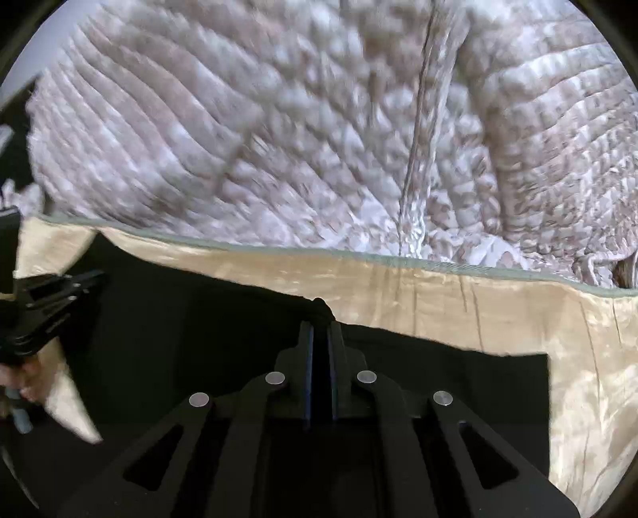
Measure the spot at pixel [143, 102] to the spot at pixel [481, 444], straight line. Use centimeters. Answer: They're about 39.1 centimeters apart.
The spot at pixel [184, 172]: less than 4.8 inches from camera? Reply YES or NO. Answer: NO
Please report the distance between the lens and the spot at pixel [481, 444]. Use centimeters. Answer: It's roughly 4.3 centimeters from the lens.
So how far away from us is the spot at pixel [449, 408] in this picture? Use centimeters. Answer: I'd estimate 5.9 centimeters.
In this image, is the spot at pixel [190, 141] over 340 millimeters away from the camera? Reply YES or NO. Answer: NO
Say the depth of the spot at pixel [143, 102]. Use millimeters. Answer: It's about 192 millimeters away.
